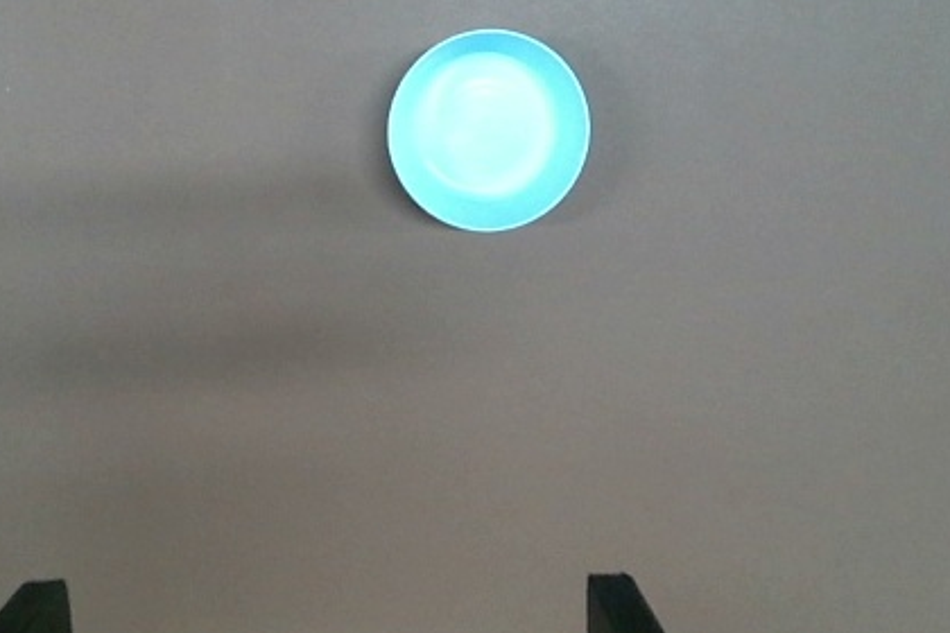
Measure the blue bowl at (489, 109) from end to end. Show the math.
Real size ≈ 12.3 cm
Edge pixels: (417, 202), (559, 60)
Size in pixels = sqrt((559 - 417)^2 + (202 - 60)^2) = 201 px
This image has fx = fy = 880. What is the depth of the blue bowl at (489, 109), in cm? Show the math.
Depth = focal length * real size / size in pixels = 880 * 12.3 / 201 = 53.9 cm
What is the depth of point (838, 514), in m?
0.610
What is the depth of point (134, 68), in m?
0.561
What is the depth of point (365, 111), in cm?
56.0
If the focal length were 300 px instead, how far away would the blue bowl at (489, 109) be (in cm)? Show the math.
Depth = focal length * real size / size in pixels = 300 * 12.3 / 201 = 18.4 cm
